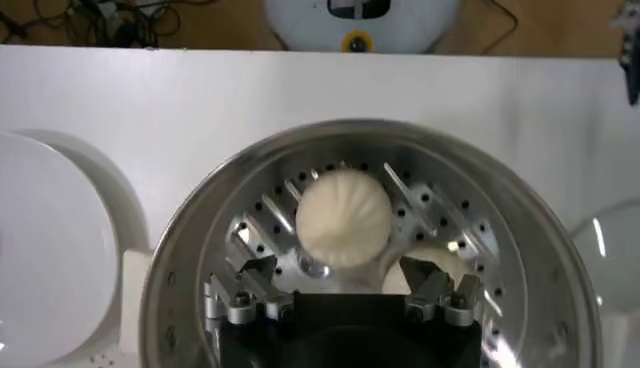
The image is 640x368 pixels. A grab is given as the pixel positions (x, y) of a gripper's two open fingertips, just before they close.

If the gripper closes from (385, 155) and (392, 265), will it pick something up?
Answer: No

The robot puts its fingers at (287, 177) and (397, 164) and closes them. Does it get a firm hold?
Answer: No

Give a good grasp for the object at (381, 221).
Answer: [[288, 206], [401, 225]]

